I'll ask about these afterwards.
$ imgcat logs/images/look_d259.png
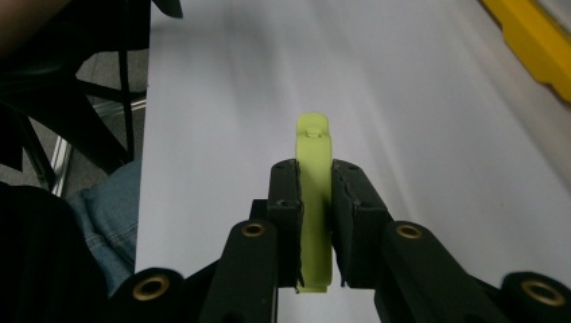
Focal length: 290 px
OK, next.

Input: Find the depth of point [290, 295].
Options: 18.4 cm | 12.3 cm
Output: 18.4 cm
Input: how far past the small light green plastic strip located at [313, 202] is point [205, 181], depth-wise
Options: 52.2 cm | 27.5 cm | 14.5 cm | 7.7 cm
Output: 14.5 cm
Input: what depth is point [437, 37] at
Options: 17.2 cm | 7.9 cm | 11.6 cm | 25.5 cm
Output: 25.5 cm
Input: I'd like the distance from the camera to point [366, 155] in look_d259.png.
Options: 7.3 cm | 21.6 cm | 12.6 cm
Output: 21.6 cm
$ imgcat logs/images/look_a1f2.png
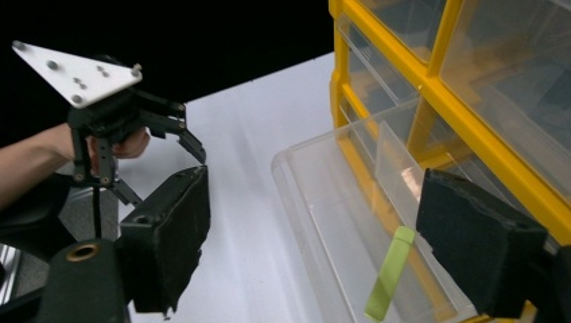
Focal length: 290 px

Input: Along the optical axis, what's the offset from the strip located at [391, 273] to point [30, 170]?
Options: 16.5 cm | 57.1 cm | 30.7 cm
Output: 16.5 cm
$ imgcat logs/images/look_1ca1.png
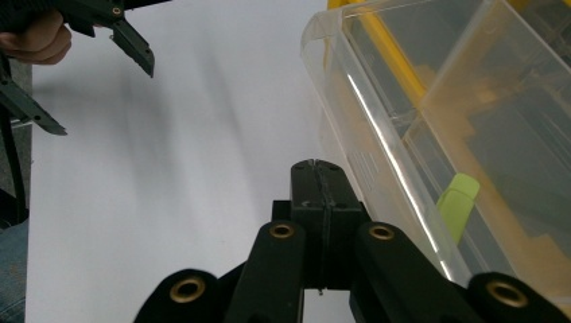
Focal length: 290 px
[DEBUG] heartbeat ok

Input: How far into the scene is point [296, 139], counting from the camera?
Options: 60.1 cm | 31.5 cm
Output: 31.5 cm
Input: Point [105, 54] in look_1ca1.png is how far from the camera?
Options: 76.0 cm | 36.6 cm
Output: 36.6 cm
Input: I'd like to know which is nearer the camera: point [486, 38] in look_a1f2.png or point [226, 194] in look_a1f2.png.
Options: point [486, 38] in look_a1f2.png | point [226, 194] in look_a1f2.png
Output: point [486, 38] in look_a1f2.png
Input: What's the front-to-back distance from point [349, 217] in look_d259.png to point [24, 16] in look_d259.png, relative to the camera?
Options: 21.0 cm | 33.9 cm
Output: 21.0 cm
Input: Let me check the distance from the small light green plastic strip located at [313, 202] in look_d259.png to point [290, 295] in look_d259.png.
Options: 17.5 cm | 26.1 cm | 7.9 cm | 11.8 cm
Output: 11.8 cm
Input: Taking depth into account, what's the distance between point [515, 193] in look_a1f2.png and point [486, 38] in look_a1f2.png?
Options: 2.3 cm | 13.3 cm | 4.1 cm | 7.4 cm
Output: 7.4 cm
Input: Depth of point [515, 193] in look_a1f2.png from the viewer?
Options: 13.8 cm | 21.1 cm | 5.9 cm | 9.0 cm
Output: 13.8 cm
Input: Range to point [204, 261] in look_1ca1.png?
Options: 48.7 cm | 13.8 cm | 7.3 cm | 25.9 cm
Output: 25.9 cm
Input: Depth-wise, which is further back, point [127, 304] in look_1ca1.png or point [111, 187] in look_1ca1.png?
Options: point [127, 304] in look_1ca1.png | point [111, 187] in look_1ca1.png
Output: point [111, 187] in look_1ca1.png
